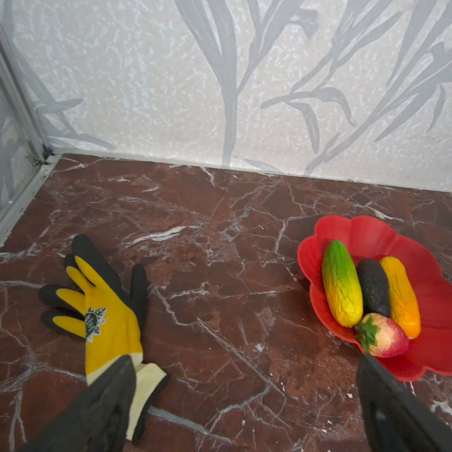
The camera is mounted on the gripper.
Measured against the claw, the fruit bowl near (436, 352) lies right.
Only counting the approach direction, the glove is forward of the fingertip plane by 15.9 cm.
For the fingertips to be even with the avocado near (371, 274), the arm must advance 24.9 cm.
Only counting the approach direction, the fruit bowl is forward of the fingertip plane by 16.9 cm.
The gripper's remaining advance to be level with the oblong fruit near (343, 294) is 21.7 cm.
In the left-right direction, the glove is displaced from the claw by 17.1 cm left.
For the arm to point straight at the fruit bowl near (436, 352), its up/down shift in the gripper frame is 20.9 cm down.
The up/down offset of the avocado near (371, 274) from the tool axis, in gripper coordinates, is 14.7 cm down.
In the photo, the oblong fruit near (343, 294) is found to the right of the gripper.
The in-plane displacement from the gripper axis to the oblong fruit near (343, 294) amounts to 14.2 cm right and 15.5 cm down.
